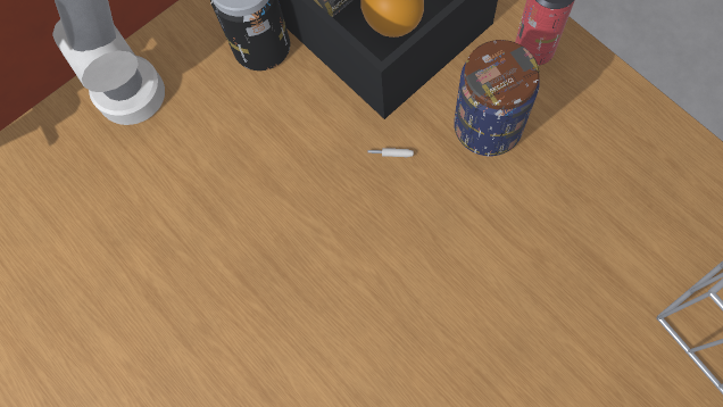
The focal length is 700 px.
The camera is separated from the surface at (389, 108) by 34 inches.
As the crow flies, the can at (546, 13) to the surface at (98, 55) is 19 inches.
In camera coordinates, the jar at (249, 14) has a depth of 31 inches.
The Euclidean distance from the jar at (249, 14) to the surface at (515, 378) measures 20 inches.
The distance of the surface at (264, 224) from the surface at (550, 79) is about 16 inches.
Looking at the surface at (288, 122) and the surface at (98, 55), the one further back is the surface at (288, 122).
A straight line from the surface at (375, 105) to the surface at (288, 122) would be 4 inches long.
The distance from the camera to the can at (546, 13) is 30 inches.
